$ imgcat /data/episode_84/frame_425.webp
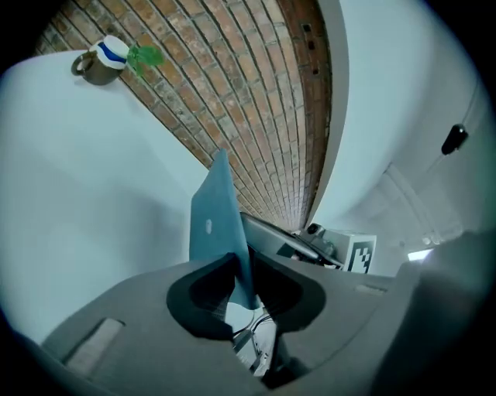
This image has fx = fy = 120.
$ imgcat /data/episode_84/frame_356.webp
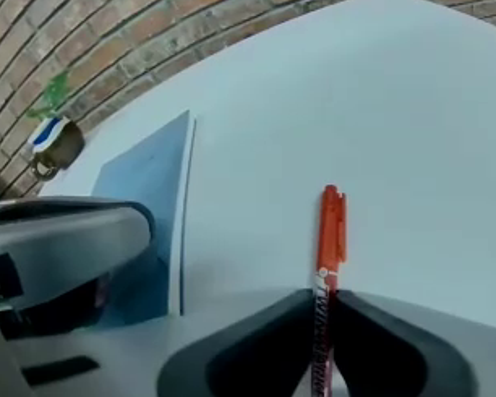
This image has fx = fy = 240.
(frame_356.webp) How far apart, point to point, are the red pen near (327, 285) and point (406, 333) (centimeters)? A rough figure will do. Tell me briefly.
6 cm or so.

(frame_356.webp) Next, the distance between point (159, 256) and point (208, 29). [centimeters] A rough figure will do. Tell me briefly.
Around 51 cm, point to point.

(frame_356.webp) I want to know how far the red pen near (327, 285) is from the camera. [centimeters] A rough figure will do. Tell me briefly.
Around 12 cm.

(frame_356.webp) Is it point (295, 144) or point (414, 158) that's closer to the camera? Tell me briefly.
point (414, 158)

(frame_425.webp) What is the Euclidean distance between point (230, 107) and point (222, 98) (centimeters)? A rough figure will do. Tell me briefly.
~5 cm

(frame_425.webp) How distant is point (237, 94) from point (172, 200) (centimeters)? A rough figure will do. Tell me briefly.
Somewhere around 44 cm.

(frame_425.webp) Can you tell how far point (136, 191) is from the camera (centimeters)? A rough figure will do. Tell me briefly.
Estimated at 16 cm.

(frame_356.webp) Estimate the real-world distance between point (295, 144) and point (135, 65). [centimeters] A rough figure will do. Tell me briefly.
Best guess: 54 cm.

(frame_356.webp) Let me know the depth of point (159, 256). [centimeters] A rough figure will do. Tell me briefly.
Close to 17 cm.

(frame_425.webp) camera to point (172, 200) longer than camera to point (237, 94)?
No

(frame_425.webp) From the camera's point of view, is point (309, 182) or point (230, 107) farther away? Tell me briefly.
The more distant is point (309, 182).

